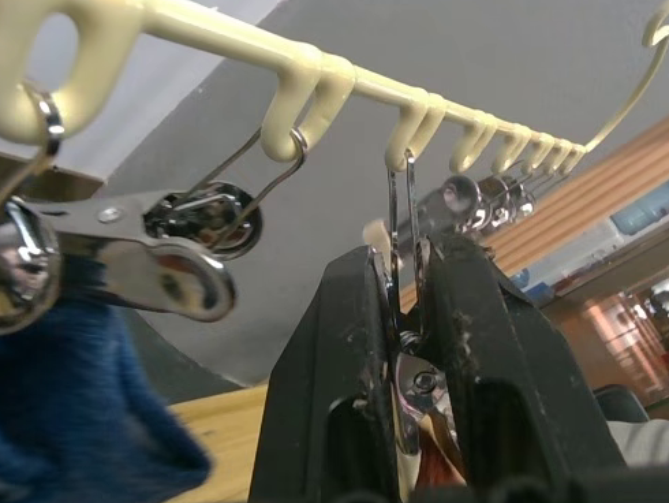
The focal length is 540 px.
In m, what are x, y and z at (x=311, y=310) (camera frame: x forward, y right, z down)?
(0.084, -0.003, 0.009)

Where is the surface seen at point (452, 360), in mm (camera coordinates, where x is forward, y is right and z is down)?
(68, 15, 14)

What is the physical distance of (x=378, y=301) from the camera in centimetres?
8.6

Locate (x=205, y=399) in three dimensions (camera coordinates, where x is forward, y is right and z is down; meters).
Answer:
(0.409, -0.094, 0.109)

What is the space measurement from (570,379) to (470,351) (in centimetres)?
1.2

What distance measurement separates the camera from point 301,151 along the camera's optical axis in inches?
4.51

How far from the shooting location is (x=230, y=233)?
0.10 metres

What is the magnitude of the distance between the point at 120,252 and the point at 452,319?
0.06m

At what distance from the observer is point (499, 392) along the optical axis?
0.205 ft

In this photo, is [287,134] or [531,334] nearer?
[531,334]

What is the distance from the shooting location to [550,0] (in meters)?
0.69

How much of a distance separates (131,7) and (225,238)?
39 millimetres

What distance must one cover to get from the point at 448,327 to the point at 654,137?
18.15 inches

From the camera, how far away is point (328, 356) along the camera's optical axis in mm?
71

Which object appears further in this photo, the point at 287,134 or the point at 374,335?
the point at 287,134

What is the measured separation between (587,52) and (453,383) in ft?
2.35

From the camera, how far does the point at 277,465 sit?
63mm

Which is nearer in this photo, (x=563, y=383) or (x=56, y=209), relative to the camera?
(x=563, y=383)

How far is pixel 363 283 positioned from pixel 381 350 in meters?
0.01

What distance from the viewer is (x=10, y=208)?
0.09 meters

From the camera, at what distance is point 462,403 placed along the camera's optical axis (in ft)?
0.22
